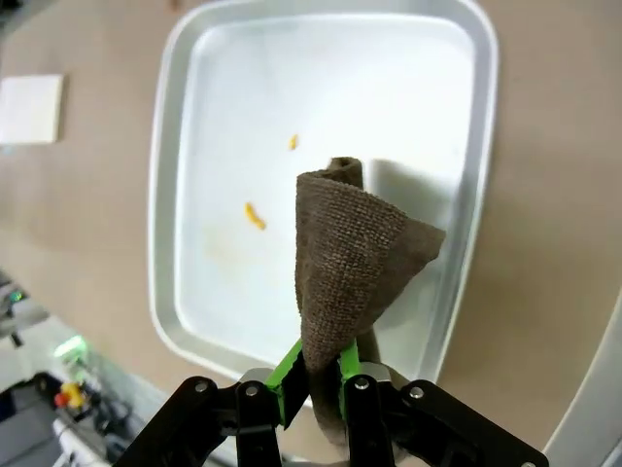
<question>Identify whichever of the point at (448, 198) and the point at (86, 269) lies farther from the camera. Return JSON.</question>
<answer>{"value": "point at (86, 269)"}</answer>
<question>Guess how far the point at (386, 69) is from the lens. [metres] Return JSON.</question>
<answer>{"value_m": 0.249}</answer>
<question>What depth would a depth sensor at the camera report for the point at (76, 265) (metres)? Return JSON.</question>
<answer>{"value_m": 0.474}</answer>
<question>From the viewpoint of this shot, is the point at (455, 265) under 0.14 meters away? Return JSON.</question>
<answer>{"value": false}</answer>
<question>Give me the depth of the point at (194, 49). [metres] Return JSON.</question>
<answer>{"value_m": 0.310}</answer>
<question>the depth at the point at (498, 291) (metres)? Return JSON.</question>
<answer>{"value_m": 0.245}</answer>
